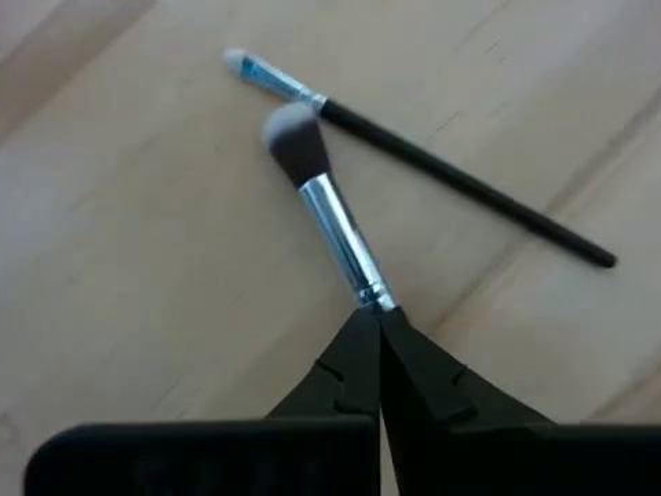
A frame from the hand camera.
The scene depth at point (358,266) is 13.5 centimeters.
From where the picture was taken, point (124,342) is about 14.4 centimeters away.
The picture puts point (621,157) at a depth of 14.0 centimeters.
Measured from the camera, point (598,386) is 13.8 centimeters away.
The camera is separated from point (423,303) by 14.1 centimeters.
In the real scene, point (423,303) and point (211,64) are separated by 10.4 centimeters, point to point.
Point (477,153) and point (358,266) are 5.3 centimeters apart.
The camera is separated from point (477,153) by 14.2 centimeters.
